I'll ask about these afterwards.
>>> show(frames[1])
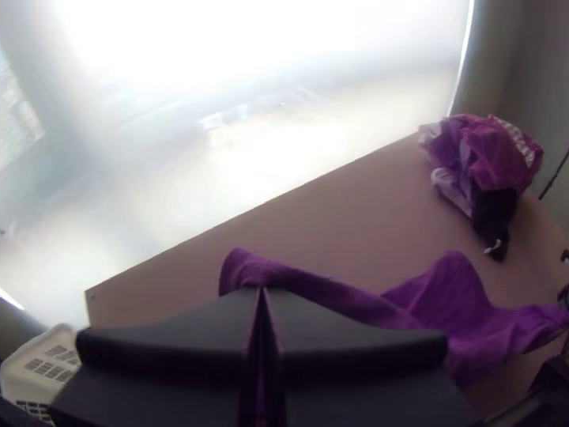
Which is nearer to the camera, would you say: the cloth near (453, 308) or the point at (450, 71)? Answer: The cloth near (453, 308).
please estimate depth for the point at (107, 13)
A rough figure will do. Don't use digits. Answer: Twelve inches.
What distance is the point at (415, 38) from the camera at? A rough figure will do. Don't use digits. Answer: Twenty-seven inches.
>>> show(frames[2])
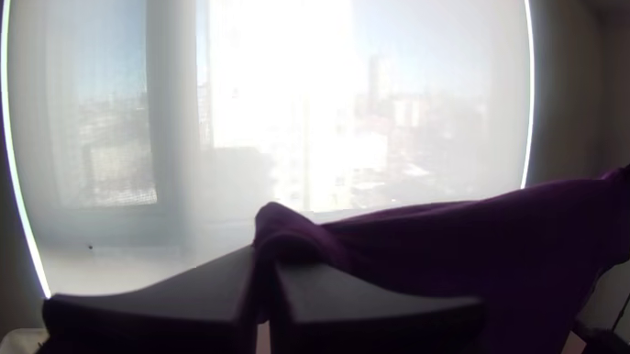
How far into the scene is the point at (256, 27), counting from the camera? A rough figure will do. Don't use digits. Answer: Thirty-one inches.
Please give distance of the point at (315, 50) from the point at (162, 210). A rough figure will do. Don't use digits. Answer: Twenty-five inches.
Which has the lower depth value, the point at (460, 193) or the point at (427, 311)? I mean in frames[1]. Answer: The point at (427, 311).
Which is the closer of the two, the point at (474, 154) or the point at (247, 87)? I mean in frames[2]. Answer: The point at (247, 87).
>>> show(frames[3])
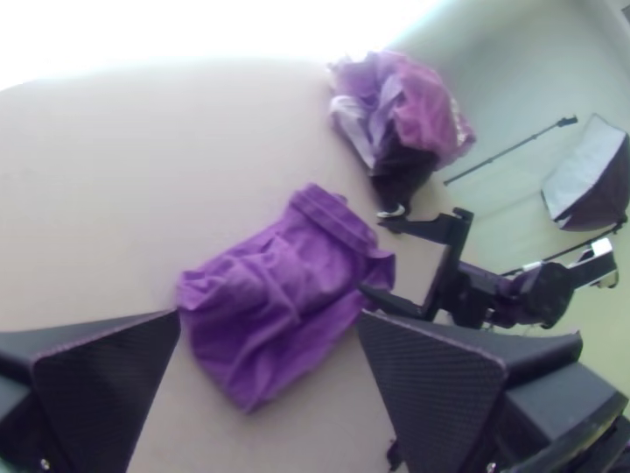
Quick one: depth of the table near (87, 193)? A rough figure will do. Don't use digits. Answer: Ten inches.
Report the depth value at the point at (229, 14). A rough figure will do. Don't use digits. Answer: Nineteen inches.
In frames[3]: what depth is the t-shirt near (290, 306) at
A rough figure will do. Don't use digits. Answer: Twelve inches.
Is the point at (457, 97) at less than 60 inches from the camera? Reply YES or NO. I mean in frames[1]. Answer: YES.
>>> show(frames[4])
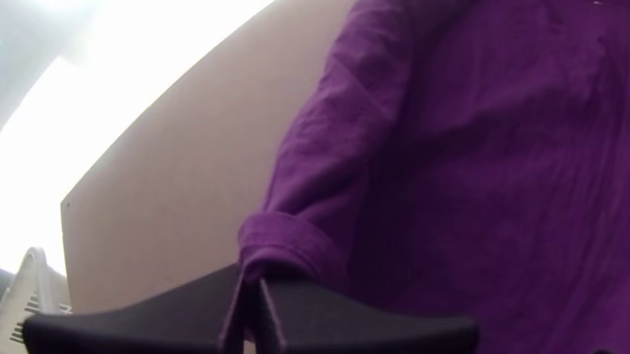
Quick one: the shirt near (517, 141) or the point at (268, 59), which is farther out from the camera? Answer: The point at (268, 59).
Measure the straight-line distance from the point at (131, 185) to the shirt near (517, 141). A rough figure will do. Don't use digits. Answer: Sixteen inches.
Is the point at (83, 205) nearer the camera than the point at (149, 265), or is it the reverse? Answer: The point at (149, 265).
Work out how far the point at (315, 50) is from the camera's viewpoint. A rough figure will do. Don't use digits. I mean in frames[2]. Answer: Thirty-three inches.
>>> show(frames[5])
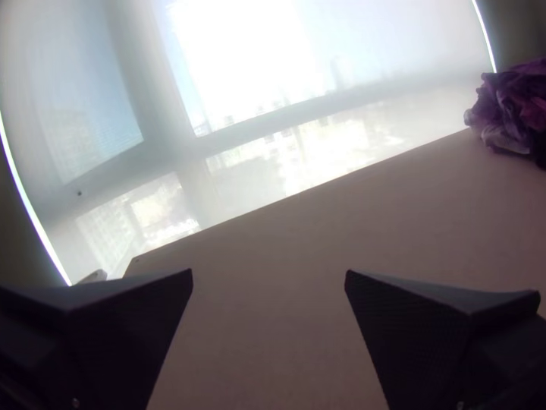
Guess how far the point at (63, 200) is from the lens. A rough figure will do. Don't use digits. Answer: Twenty-four inches.
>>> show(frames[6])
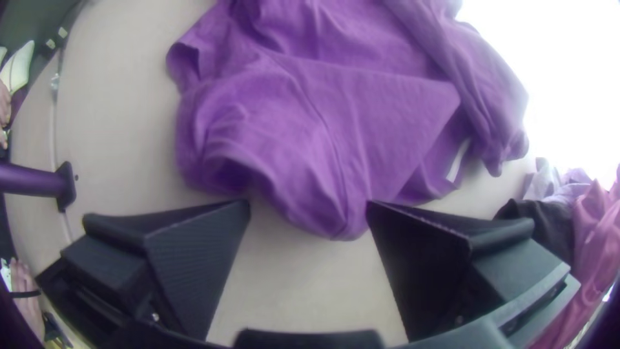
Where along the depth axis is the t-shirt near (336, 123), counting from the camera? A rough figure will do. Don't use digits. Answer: Six inches.
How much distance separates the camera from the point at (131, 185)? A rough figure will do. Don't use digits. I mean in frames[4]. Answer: Fourteen inches.
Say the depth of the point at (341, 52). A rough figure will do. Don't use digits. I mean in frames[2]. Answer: Thirty-four inches.
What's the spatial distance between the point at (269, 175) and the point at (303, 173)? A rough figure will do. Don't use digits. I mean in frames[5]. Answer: Four inches.
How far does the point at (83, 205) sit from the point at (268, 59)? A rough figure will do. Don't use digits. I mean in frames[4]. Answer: Thirteen inches.
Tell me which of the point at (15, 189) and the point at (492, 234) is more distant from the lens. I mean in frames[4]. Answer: The point at (15, 189).
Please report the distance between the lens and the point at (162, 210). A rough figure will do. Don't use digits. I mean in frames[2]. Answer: Thirty-three inches.
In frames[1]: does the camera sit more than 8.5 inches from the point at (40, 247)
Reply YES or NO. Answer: YES.
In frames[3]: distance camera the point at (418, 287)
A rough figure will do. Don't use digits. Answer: Twenty-two inches.
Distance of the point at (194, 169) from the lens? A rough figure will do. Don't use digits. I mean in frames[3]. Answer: Thirteen inches.
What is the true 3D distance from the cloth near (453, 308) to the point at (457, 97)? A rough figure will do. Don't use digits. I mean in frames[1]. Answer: Forty-two inches.
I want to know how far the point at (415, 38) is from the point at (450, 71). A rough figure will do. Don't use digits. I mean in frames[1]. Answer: Thirteen inches.
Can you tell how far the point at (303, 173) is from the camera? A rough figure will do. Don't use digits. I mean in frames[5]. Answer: Twenty-nine inches.
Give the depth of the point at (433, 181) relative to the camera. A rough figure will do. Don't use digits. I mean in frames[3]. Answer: Thirty inches.
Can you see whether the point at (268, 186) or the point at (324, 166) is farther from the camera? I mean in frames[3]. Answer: The point at (324, 166).
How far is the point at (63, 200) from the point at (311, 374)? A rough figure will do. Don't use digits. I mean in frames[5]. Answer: Thirty-two inches.
